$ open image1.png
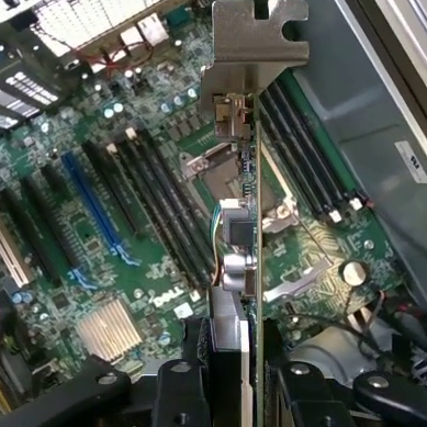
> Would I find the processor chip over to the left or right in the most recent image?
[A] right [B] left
[B] left
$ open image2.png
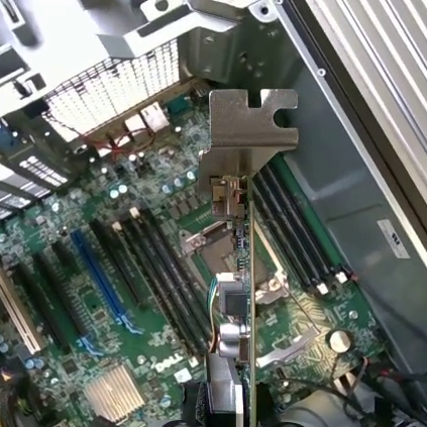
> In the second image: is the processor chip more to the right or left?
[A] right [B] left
[B] left
